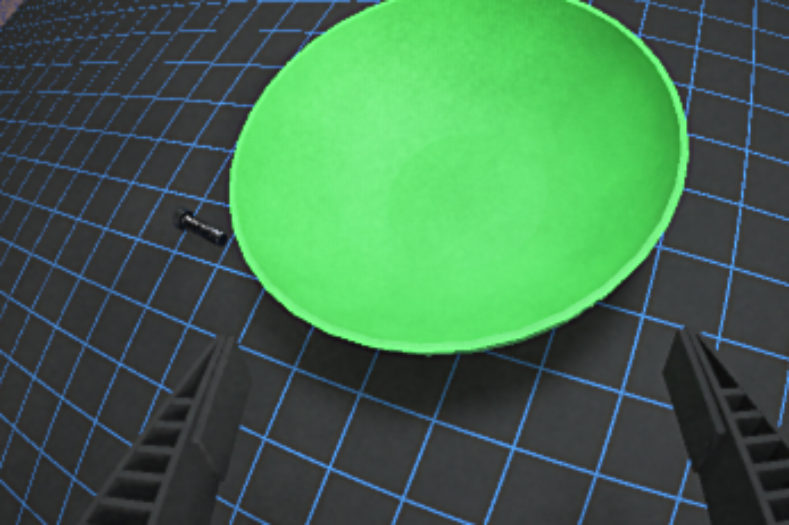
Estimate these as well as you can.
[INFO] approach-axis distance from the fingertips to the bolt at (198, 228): 15.7cm
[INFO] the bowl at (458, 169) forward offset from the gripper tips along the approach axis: 16.6cm
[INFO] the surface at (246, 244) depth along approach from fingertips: 8.9cm
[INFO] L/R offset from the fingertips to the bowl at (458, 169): 0.3cm right
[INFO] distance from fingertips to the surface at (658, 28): 28.3cm
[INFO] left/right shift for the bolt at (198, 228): 14.1cm left
